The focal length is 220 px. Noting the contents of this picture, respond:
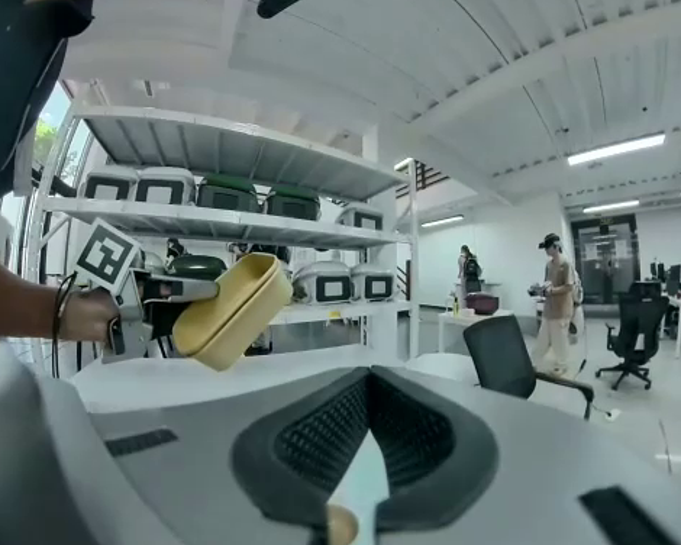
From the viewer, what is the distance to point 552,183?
2567 millimetres

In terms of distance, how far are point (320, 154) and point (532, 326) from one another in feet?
14.847

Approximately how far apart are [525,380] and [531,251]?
3.847 metres

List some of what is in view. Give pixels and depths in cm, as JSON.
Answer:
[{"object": "container", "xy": [232, 310], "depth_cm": 22.9}]

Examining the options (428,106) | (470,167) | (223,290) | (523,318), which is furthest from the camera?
(523,318)

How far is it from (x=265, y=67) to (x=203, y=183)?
1.273m

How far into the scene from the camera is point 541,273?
10.223ft

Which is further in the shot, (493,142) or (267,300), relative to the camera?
(493,142)

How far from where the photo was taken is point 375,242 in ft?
4.850

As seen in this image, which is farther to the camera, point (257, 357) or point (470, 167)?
point (470, 167)

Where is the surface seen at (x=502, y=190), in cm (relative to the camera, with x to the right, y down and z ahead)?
(284.1, -144.5, 308.4)

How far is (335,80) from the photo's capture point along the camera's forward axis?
59.77 inches

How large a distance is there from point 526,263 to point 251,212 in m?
4.666

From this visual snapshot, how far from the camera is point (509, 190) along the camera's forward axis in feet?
10.162

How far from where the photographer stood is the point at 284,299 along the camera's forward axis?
28.8 centimetres

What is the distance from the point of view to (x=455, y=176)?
2619 millimetres

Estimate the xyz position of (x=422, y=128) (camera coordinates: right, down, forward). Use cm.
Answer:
(82.7, -151.3, 190.4)

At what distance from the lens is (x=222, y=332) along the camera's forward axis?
22.3cm
